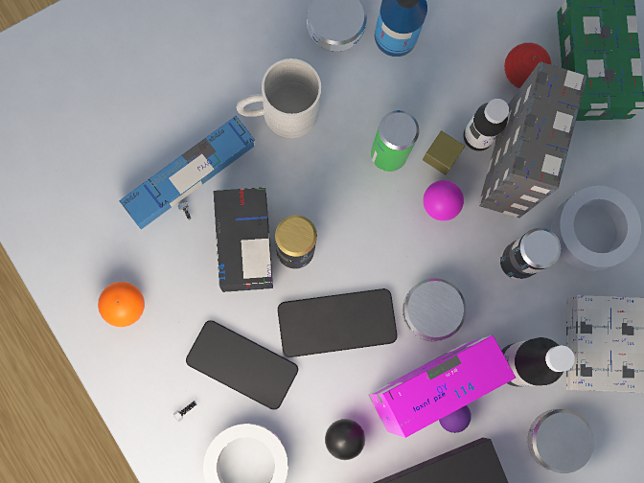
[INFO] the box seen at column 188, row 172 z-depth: 1.38 meters
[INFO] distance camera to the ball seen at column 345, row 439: 1.31 meters
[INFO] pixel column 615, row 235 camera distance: 1.42 meters
